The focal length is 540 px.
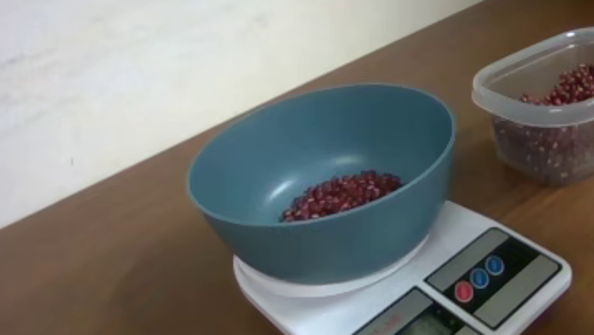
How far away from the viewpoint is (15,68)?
571 mm

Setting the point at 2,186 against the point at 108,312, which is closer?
the point at 108,312

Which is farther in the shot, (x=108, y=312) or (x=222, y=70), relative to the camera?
(x=222, y=70)

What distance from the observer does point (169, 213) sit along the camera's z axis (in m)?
0.533

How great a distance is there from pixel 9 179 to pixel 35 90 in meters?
0.095

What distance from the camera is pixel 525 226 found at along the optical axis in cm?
37.1

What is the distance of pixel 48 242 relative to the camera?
54.4 centimetres

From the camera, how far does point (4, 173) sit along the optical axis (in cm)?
58.9

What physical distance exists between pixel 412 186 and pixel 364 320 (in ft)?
0.293

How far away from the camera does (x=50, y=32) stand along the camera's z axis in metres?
0.578

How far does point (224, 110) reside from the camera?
2.281 ft

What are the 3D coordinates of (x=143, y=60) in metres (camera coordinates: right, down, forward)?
(-0.164, -0.115, 0.630)

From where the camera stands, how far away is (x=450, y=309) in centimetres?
29.9

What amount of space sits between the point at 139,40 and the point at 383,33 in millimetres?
343

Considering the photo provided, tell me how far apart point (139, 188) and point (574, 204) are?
16.98 inches

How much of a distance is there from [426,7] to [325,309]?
2.039ft

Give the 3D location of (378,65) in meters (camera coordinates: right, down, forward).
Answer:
(0.112, -0.137, 0.735)

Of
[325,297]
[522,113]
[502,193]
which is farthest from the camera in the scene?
[502,193]

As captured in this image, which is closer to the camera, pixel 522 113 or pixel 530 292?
pixel 530 292

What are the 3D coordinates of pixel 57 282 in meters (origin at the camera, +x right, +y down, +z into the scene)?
(-0.199, 0.098, 0.477)

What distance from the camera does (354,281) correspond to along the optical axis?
308 millimetres

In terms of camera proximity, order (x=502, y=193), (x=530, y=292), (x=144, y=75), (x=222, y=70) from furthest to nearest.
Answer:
(x=222, y=70) > (x=144, y=75) > (x=502, y=193) > (x=530, y=292)

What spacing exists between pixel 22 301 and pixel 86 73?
9.71 inches
